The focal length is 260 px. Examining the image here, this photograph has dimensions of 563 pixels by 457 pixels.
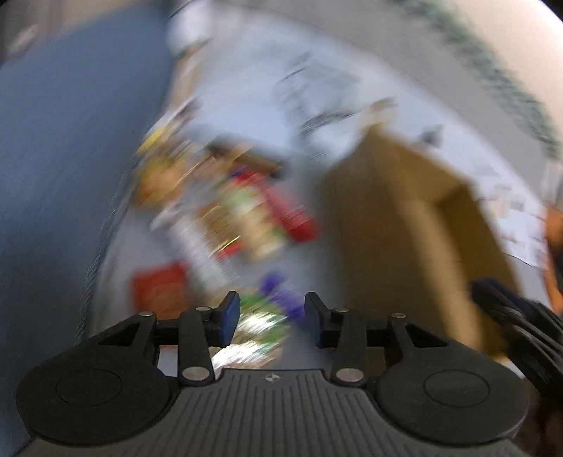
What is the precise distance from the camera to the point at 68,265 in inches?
5.29

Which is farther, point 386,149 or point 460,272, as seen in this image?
point 460,272

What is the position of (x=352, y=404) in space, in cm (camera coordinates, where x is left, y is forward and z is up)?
(-1.8, 4.9, -3.9)

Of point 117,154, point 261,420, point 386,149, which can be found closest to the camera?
point 261,420

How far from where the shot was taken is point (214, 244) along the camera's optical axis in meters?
0.271

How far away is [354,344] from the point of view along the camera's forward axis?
0.075 metres

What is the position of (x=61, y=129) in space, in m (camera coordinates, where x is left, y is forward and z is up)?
(0.136, 0.115, 0.068)

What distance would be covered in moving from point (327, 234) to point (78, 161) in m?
0.306

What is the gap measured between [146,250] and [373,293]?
9.68 inches

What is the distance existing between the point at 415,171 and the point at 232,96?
0.364 m

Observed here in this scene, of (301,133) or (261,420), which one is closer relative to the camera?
(261,420)

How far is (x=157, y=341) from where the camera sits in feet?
0.282

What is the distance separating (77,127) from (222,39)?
390 mm

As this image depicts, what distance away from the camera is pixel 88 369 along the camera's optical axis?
0.167 ft

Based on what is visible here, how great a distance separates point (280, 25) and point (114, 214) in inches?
17.37

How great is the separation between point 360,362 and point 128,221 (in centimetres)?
26.4

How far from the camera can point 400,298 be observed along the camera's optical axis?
0.763 feet

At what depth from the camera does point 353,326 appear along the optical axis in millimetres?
87

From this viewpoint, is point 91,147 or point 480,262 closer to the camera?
point 91,147

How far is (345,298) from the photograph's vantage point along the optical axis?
309 millimetres

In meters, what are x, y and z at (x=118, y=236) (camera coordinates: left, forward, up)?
(0.160, 0.235, 0.000)

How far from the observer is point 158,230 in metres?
0.262

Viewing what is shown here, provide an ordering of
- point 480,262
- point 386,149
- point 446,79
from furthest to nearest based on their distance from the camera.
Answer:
point 446,79
point 480,262
point 386,149
